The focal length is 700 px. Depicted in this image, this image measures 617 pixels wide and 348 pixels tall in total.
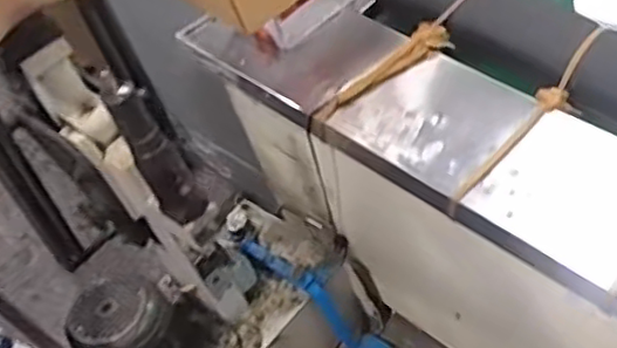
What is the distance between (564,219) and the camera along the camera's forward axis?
92.0cm

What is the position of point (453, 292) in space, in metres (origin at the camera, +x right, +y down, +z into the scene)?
(0.298, 0.242, 1.400)

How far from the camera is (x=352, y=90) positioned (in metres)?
1.168

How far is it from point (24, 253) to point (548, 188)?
5.367 ft

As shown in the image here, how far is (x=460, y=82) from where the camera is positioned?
1201 millimetres

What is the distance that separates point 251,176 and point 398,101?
3.282 feet

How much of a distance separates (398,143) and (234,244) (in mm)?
597

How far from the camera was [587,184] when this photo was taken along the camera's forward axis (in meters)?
0.958

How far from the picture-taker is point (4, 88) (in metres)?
1.133

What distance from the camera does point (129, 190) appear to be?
1.148 meters

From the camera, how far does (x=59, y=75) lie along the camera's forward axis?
3.647 ft

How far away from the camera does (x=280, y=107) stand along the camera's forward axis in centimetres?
127.1

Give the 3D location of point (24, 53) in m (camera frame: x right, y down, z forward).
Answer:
(-0.385, -0.165, 1.077)

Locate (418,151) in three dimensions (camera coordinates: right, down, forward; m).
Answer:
(0.172, -0.035, 1.076)

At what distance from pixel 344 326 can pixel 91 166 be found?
735 mm

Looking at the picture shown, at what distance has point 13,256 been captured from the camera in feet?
7.015

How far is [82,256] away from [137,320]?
0.700 ft

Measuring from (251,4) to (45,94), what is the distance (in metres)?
0.336
